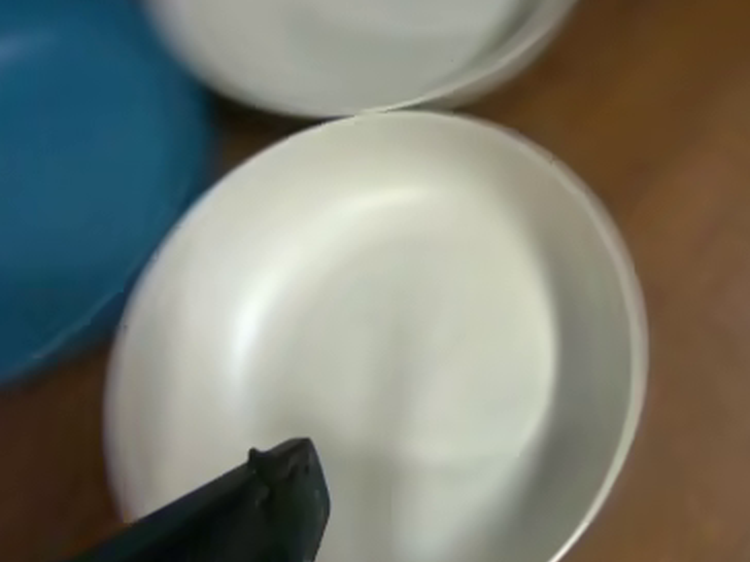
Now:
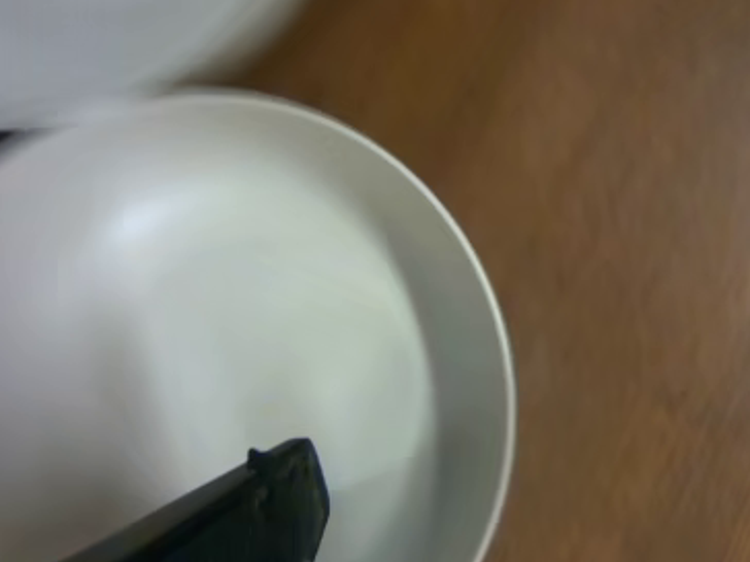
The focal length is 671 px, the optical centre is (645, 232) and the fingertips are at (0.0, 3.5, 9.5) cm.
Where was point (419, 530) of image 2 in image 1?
[508, 519]
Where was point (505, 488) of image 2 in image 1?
[605, 494]
